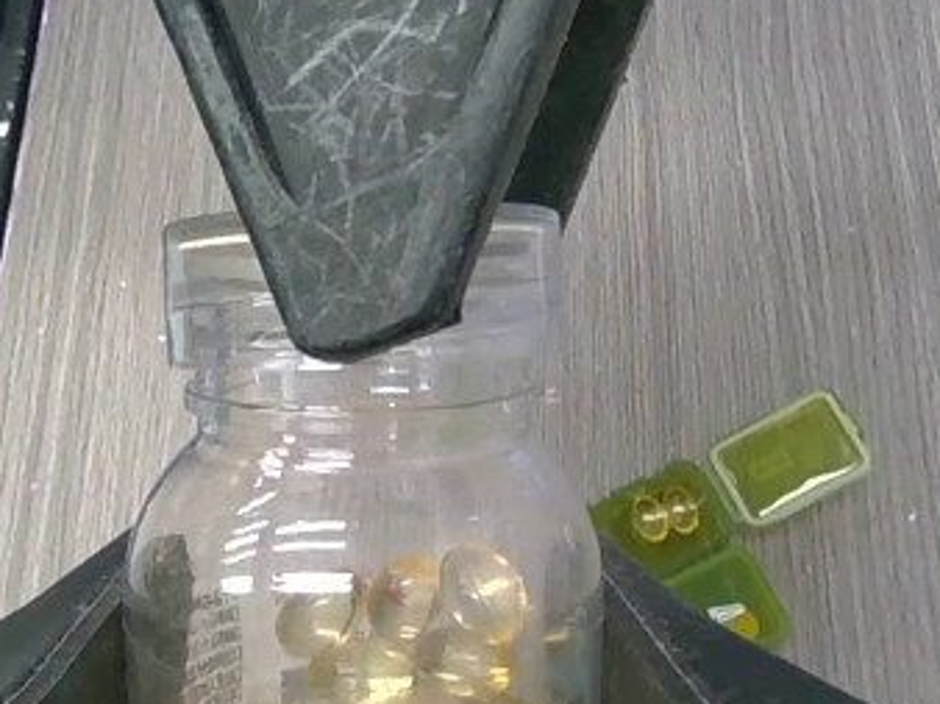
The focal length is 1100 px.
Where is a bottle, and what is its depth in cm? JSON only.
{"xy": [362, 569], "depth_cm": 9.9}
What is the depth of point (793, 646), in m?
0.319
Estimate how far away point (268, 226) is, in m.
0.087
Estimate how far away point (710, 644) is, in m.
0.099
